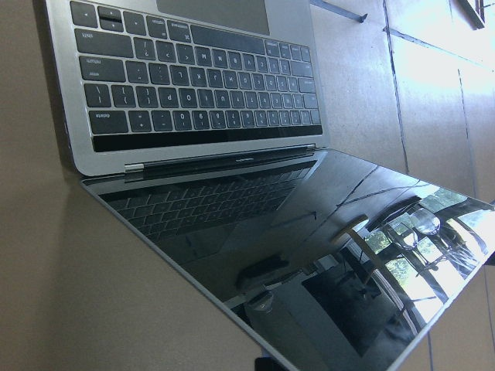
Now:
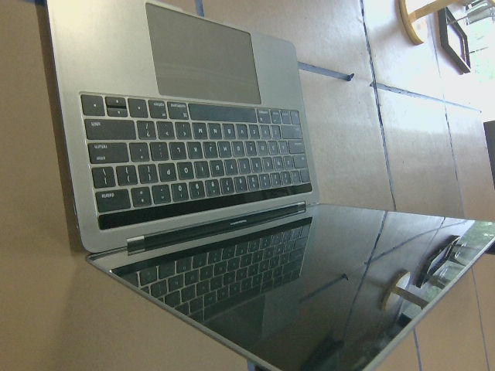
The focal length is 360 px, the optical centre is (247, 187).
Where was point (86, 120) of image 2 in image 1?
[76, 30]
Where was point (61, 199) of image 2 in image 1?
[51, 116]
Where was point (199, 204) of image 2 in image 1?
[203, 135]
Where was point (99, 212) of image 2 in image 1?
[93, 133]
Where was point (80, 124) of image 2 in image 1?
[70, 33]
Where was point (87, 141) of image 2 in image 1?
[78, 54]
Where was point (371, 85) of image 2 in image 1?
[384, 30]
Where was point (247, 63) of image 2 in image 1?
out of view
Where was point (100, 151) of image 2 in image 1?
[93, 67]
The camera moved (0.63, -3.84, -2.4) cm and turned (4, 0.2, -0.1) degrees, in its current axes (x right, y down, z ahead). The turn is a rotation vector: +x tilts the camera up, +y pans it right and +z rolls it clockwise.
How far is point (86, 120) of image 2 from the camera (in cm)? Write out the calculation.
Same point in image 1: (76, 30)
Lens distortion: small
Without the rotation = (76, 30) rotated by (-4, -0.2, 0.1) degrees = (79, 59)
Disparity in y = 59 - 120 = -61 px
Pixels from centre = 59 - 187 = -128 px
Depth = (focal length × move down - pixels from centre × move ahead) / disparity = (360 × (-3.84) - (-128) × (-2.4)) / (-61) = (-1382.4 - 307.2) / (-61) = -1689.6 / (-61) = 27.7 cm
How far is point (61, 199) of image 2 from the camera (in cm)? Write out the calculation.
Same point in image 1: (51, 116)
Lens distortion: small
Without the rotation = (51, 116) rotated by (-4, -0.2, 0.1) degrees = (52, 141)
Disparity in y = 141 - 199 = -58 px
Pixels from centre = 141 - 187 = -46 px
Depth = (focal length × move down - pixels from centre × move ahead) / disparity = (360 × (-3.84) - (-46) × (-2.4)) / (-58) = (-1382.4 - 110.4) / (-58) = -1492.8 / (-58) = 25.7 cm
